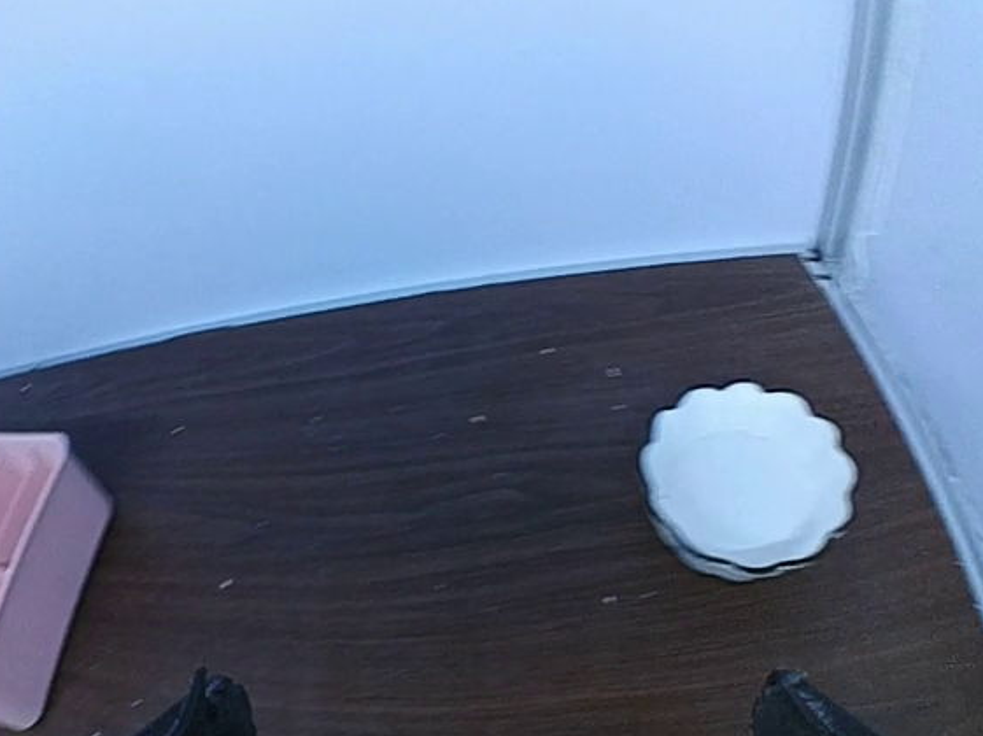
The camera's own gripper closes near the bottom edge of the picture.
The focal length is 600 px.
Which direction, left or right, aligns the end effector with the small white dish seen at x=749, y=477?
Right
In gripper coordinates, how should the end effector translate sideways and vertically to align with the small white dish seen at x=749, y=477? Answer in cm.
Right by 17.1 centimeters, down by 11.0 centimeters
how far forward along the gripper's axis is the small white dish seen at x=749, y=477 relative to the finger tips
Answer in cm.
25.7 centimeters
